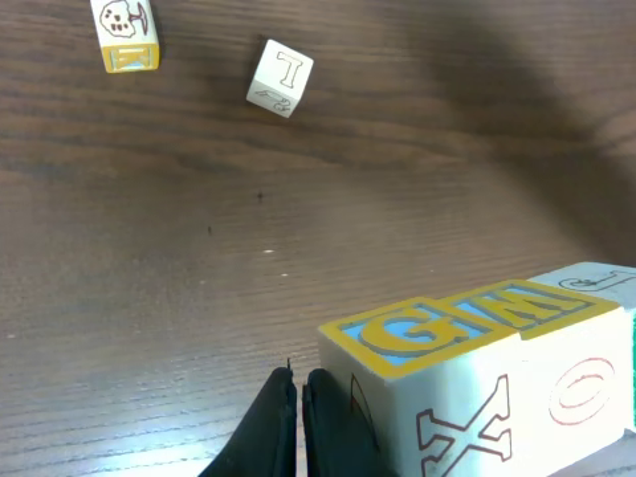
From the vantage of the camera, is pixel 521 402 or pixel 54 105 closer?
pixel 521 402

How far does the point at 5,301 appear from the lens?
0.22 m

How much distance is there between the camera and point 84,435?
0.22 m

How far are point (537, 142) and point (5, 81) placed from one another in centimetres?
37.2

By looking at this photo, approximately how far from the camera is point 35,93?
235 mm

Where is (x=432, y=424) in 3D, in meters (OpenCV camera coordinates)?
(0.019, 0.031, 0.072)

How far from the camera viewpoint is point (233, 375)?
24.9cm

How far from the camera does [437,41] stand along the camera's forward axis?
0.34 metres

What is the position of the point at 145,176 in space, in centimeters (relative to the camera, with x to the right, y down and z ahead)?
(-10.2, -3.6, 24.8)

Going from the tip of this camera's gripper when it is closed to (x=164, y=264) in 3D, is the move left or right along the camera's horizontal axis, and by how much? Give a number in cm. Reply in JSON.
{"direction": "left", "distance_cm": 8.4}

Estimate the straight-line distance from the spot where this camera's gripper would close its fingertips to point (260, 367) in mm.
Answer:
168

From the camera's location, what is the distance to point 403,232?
300mm

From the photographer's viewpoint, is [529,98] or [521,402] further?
[529,98]

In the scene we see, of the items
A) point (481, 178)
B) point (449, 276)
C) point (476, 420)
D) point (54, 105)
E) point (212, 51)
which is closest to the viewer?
point (476, 420)

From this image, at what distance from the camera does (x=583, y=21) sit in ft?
1.30

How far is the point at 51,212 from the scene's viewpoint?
22.9 centimetres

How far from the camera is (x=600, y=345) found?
3.43 inches

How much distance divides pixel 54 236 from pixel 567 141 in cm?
38.7

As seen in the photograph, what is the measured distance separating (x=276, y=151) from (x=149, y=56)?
92 millimetres

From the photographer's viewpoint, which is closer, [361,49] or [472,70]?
[361,49]

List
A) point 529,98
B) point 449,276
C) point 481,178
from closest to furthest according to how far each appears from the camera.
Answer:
1. point 449,276
2. point 481,178
3. point 529,98

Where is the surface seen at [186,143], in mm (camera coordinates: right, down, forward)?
(-81, -58, 259)

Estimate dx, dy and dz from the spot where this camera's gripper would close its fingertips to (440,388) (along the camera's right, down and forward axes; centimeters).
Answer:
(2.5, -0.9, -2.3)

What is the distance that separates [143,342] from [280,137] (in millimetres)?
150

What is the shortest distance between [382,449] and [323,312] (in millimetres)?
199

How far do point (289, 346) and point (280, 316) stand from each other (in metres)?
0.02

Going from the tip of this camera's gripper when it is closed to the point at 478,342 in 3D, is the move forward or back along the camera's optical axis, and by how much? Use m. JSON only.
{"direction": "back", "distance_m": 0.018}
